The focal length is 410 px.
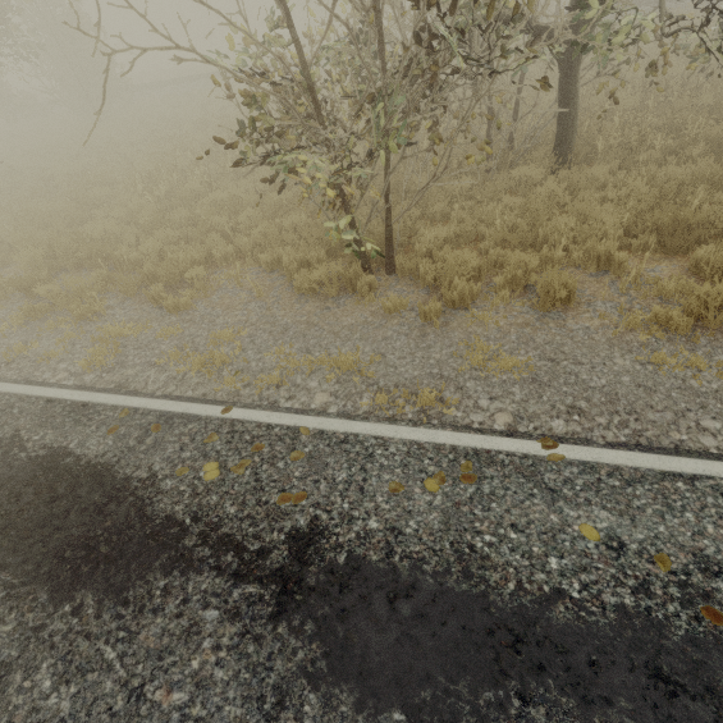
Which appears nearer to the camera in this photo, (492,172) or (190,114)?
(492,172)

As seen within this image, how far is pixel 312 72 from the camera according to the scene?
5.64 m

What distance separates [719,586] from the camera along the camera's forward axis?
8.90 feet

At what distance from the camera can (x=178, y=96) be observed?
79.1 ft

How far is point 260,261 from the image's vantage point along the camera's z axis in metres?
7.61

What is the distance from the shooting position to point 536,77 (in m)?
13.8

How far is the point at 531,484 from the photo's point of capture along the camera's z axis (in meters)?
3.46

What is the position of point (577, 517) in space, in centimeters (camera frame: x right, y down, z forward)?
(168, 122, 319)

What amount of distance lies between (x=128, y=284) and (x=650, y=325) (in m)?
7.89

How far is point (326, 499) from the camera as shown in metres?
3.59

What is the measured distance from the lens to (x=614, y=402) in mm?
4189

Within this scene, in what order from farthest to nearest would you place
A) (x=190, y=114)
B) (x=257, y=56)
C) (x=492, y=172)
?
(x=190, y=114) > (x=492, y=172) > (x=257, y=56)

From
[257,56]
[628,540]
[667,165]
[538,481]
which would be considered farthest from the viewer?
[667,165]

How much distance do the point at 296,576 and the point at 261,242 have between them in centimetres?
587

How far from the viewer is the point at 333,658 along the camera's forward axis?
2.67 metres

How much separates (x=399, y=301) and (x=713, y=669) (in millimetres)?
4570

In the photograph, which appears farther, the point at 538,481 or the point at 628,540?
the point at 538,481

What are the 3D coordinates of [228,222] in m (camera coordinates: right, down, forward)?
(-2.95, -3.07, 9.06)

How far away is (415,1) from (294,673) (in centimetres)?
614

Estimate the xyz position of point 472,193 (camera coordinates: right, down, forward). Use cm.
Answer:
(229, -345, 853)

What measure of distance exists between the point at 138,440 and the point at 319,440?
2.05 meters

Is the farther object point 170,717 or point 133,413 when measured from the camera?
point 133,413

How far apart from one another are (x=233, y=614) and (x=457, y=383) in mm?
3114
